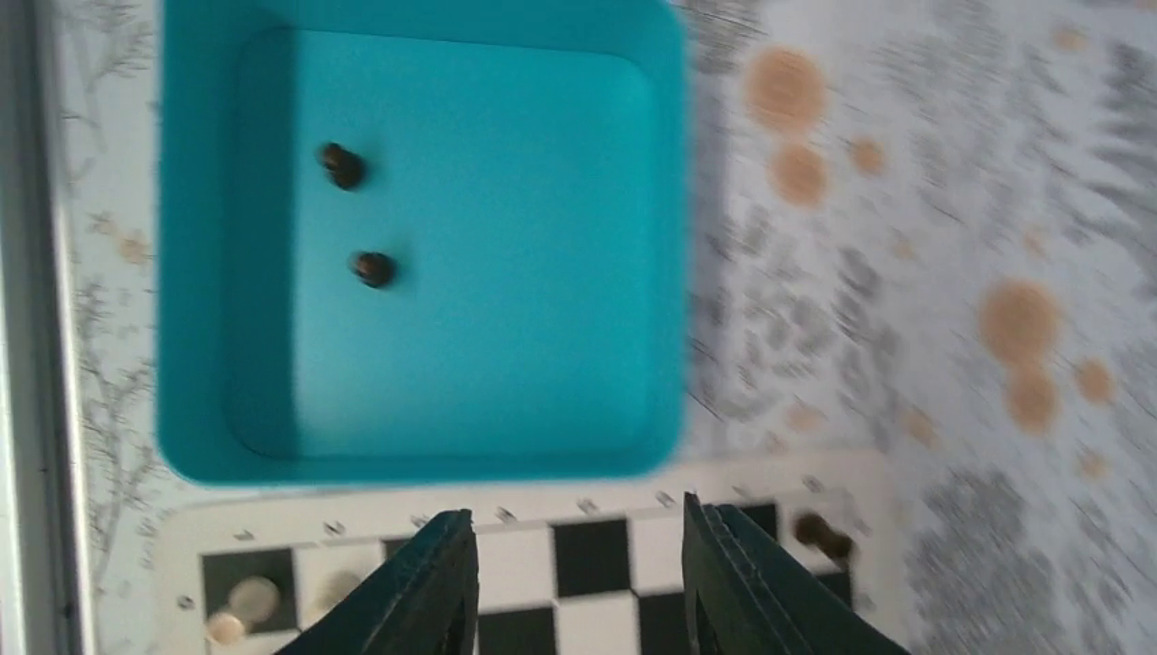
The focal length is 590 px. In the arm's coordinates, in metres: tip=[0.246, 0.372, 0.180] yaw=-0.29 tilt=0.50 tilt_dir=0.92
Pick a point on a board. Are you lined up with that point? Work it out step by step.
Board: at (580, 572)
Where the gripper would land: (526, 419)
Offset right in the picture: about 0.023 m
Offset up in the picture: about -0.071 m
Picture right, in the arm's axes = (cos(yaw), sin(yaw)) = (cos(-0.29), sin(-0.29)) = (0.958, -0.286)
Picture up, in the arm's axes = (-sin(yaw), cos(yaw)) = (0.286, 0.958)
Move = offset right * picture right + offset up * picture up = 0.023 * (0.958, -0.286) + (-0.071) * (0.286, 0.958) = (0.002, -0.075) m
New position = tip + move = (0.246, 0.372) + (0.002, -0.075) = (0.248, 0.297) m
Distance to move = sqrt(0.002^2 + (-0.075)^2) = 0.075 m
Lined up (within 0.02 m)? 0.075 >= 0.02, so no
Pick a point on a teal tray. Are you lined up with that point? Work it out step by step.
Teal tray: at (487, 371)
Where the gripper would land: (526, 419)
Offset right in the picture: about -0.018 m
Offset up in the picture: about 0.021 m
Picture right, in the arm's axes = (cos(yaw), sin(yaw)) = (cos(-0.29), sin(-0.29)) = (0.958, -0.286)
Picture up, in the arm's axes = (-sin(yaw), cos(yaw)) = (0.286, 0.958)
Move = offset right * picture right + offset up * picture up = -0.018 * (0.958, -0.286) + 0.021 * (0.286, 0.958) = (-0.011, 0.025) m
New position = tip + move = (0.246, 0.372) + (-0.011, 0.025) = (0.235, 0.397) m
Distance to move = sqrt((-0.011)^2 + 0.025^2) = 0.027 m
Lined up (within 0.02 m)? 0.027 >= 0.02, so no
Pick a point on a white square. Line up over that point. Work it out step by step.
White square: at (596, 620)
Where the gripper would land: (526, 419)
Offset right in the picture: about 0.031 m
Offset up in the picture: about -0.094 m
Picture right, in the arm's axes = (cos(yaw), sin(yaw)) = (cos(-0.29), sin(-0.29)) = (0.958, -0.286)
Picture up, in the arm's axes = (-sin(yaw), cos(yaw)) = (0.286, 0.958)
Move = offset right * picture right + offset up * picture up = 0.031 * (0.958, -0.286) + (-0.094) * (0.286, 0.958) = (0.003, -0.099) m
New position = tip + move = (0.246, 0.372) + (0.003, -0.099) = (0.249, 0.273) m
Distance to move = sqrt(0.003^2 + (-0.099)^2) = 0.099 m
Lined up before the move (within 0.02 m)? 0.099 >= 0.02, so no
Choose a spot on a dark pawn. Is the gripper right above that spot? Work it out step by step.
Dark pawn: at (343, 164)
Where the gripper would land: (526, 419)
Offset right in the picture: about -0.074 m
Offset up in the picture: about 0.106 m
Picture right, in the arm's axes = (cos(yaw), sin(yaw)) = (cos(-0.29), sin(-0.29)) = (0.958, -0.286)
Picture up, in the arm's axes = (-sin(yaw), cos(yaw)) = (0.286, 0.958)
Move = offset right * picture right + offset up * picture up = -0.074 * (0.958, -0.286) + 0.106 * (0.286, 0.958) = (-0.041, 0.123) m
New position = tip + move = (0.246, 0.372) + (-0.041, 0.123) = (0.205, 0.495) m
Distance to move = sqrt((-0.041)^2 + 0.123^2) = 0.130 m
Lined up (within 0.02 m)? 0.130 >= 0.02, so no
